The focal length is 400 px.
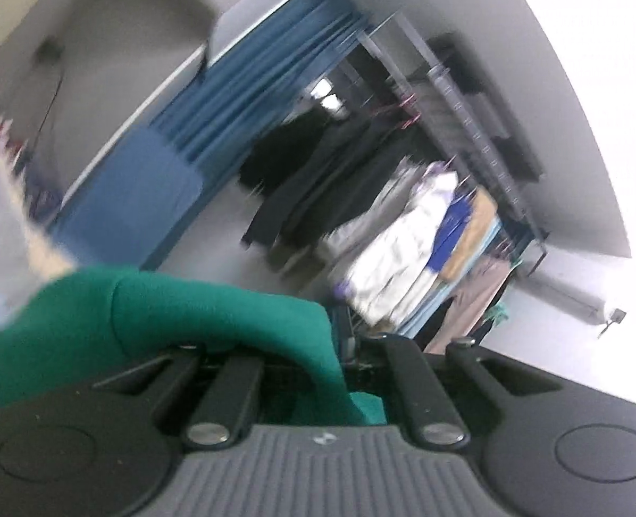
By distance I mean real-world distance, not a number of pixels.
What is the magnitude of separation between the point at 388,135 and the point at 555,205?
170.9cm

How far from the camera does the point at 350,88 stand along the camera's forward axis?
2.21 meters

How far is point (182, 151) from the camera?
2154 mm

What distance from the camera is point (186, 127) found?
2148 millimetres

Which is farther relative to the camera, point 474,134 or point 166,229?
point 474,134

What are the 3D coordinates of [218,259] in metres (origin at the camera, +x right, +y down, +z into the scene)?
(-0.650, 0.014, 2.556)

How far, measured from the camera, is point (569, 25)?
4.735 feet

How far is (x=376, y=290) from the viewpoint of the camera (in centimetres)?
176.1

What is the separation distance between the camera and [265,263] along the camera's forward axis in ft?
8.73

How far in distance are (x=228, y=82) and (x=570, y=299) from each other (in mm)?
2647

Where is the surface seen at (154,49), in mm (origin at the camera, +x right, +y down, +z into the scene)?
(-616, -756, 1233)

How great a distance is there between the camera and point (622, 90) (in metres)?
1.50

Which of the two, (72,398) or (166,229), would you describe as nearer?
(72,398)

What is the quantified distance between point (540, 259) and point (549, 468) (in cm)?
279.6

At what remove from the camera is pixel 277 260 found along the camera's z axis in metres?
2.46

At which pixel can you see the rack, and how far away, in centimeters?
(466,113), 193.3 centimeters

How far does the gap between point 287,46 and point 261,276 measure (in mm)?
1521

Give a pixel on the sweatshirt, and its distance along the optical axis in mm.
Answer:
(200, 315), 98 mm
